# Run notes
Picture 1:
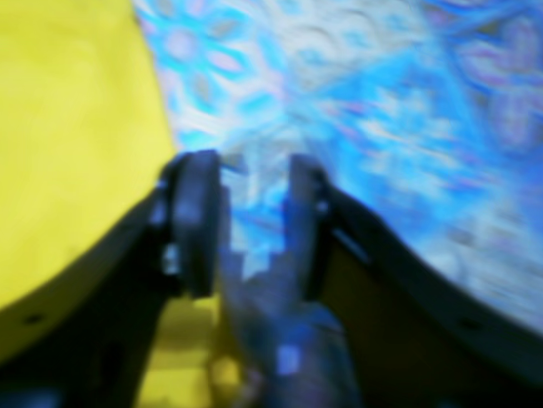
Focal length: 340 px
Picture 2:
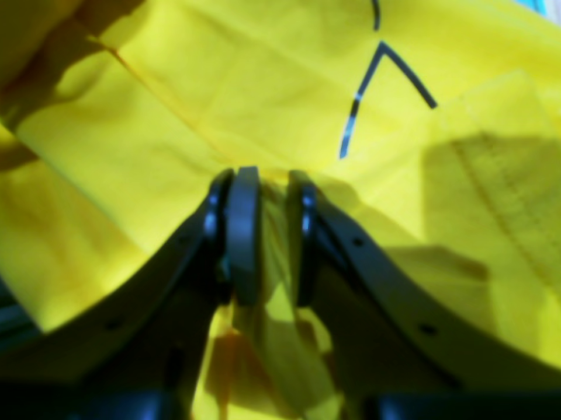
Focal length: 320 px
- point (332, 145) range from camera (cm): 12.3
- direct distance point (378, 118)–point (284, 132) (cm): 3.5
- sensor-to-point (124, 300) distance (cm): 6.3
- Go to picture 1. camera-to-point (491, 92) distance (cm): 20.8
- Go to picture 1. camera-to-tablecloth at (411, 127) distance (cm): 18.8
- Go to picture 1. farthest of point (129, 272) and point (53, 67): point (53, 67)
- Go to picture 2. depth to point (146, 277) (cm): 7.0
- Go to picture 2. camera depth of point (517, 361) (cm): 5.1
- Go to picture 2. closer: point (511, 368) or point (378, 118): point (511, 368)
